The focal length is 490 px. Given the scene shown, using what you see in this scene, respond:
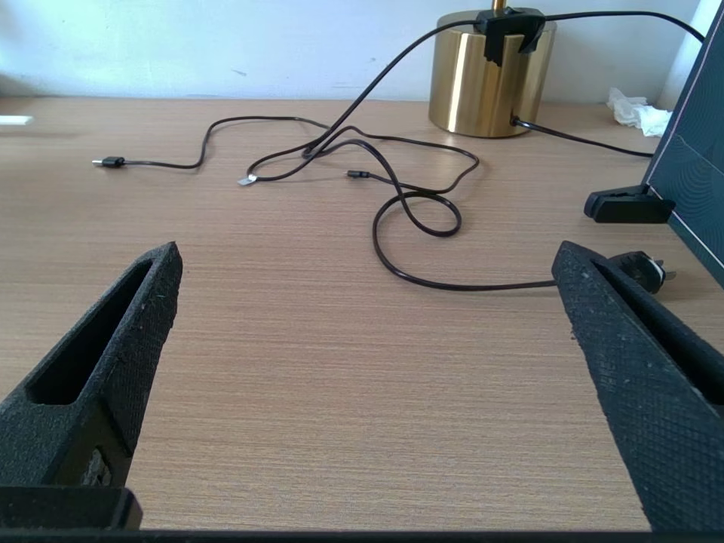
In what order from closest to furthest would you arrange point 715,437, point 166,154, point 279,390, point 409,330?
point 715,437
point 279,390
point 409,330
point 166,154

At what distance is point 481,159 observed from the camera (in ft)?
1.614

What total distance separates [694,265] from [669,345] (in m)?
0.342

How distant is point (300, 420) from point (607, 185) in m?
0.361

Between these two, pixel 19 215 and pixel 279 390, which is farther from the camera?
pixel 19 215

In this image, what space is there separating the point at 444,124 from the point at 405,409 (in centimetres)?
37.0

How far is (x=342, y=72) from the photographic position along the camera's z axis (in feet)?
1.961

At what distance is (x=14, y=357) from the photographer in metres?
0.275

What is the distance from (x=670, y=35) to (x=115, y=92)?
0.664 metres

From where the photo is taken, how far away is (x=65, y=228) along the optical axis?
1.246 feet

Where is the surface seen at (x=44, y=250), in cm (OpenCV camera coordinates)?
(-24.2, -1.6, 35.6)

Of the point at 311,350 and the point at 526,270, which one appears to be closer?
the point at 311,350

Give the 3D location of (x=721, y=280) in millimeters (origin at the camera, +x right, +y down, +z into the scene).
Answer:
(250, 6, 356)

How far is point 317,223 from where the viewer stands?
0.397 m

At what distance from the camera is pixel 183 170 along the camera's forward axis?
1.510 feet

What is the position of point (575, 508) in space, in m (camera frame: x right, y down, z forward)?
(0.095, 0.106, 0.223)

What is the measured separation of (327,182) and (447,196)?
10.8 centimetres

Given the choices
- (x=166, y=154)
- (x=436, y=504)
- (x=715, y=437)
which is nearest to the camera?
(x=715, y=437)

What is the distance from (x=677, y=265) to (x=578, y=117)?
0.270m

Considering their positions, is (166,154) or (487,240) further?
(166,154)

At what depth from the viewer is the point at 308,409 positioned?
25.8cm

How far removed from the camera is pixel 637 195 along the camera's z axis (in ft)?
1.341

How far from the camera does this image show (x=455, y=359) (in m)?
0.291
